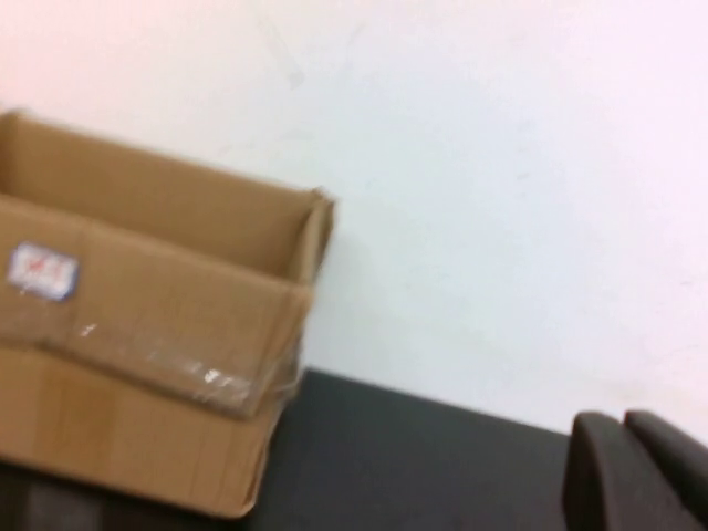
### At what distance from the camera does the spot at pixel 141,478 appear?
About 43.5 cm.

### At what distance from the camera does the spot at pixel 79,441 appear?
About 43.2 cm.

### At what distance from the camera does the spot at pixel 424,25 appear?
About 54.0 cm.

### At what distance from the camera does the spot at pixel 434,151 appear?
About 57.4 cm.

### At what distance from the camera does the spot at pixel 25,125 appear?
About 56.0 cm.

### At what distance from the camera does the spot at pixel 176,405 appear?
About 41.9 cm.

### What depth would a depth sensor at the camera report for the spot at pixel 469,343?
About 63.7 cm.

